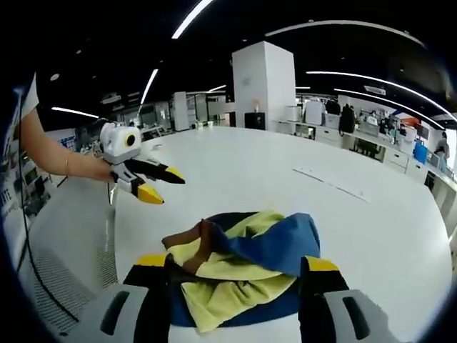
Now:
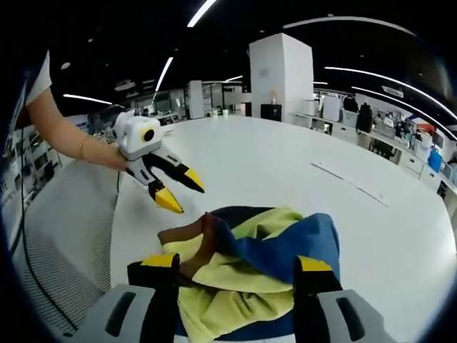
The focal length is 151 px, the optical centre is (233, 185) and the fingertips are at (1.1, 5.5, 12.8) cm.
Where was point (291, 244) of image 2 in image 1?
[275, 239]
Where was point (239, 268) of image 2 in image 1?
[234, 262]
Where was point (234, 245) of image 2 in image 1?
[228, 244]
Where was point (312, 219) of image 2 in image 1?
[292, 218]
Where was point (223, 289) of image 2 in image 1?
[222, 280]
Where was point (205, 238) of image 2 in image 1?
[202, 240]
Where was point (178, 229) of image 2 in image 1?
[179, 234]
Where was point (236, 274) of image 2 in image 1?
[232, 267]
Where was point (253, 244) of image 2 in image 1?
[243, 242]
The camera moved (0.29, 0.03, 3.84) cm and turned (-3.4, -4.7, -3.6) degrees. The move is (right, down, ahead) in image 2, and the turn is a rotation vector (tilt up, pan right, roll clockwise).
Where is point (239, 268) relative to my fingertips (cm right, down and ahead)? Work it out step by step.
Same point in image 1: (234, 262)
Lens distortion: too large to triangulate
Estimated depth ≈ 14.5 cm
Right of the camera ≈ 0.6 cm
Down from the camera ≈ 8.8 cm
From the fingertips = (right, down, depth) - fingertips = (0.6, 8.8, 14.5) - (1.1, 5.5, 12.8) = (-0.5, 3.3, 1.7) cm
Between the fingers? no
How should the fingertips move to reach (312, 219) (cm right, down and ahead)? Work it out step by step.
Same point in image 1: (292, 218)
Lens distortion: too large to triangulate
Estimated depth ≈ 17.0 cm
Right of the camera ≈ 9.9 cm
Down from the camera ≈ 4.2 cm
From the fingertips = (right, down, depth) - fingertips = (9.9, 4.2, 17.0) - (1.1, 5.5, 12.8) = (8.8, -1.3, 4.2) cm
Between the fingers? no
